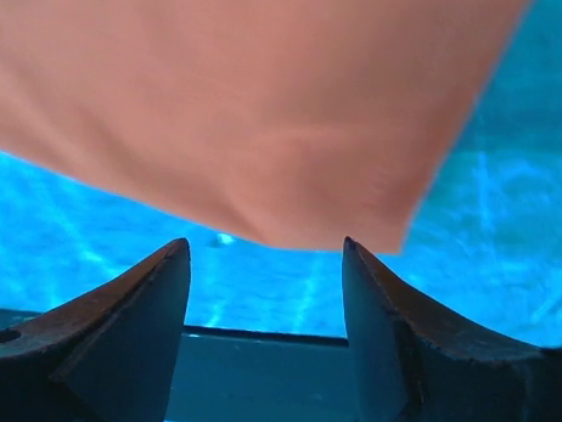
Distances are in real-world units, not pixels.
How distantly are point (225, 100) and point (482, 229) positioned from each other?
112 mm

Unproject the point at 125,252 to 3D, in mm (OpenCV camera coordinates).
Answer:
(-83, 22, 258)

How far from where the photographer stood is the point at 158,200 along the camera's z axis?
0.735ft

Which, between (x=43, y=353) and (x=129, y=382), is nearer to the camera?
(x=43, y=353)

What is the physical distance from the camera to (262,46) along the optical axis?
0.526 ft

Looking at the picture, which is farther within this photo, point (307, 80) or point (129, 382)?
point (307, 80)

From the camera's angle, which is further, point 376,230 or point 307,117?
point 376,230

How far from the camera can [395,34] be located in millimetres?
147

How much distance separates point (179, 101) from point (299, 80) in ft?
0.163

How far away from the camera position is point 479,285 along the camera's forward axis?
0.209 metres

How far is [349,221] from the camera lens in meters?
0.204

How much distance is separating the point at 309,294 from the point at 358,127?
10.3cm

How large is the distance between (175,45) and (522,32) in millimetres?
113

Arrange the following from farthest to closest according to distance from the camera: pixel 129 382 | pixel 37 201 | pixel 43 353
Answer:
1. pixel 37 201
2. pixel 129 382
3. pixel 43 353

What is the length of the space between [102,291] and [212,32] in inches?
3.89

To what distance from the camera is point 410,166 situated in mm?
177

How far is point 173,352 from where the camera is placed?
0.429 feet

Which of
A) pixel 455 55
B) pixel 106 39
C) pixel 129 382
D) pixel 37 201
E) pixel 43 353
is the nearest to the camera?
pixel 43 353

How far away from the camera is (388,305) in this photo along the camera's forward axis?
0.093 m

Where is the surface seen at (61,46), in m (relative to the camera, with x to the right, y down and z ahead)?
(-0.085, -0.063, 0.181)

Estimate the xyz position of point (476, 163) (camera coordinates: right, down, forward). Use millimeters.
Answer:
(70, -17, 170)

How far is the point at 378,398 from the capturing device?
94 mm

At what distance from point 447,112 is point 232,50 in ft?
0.250
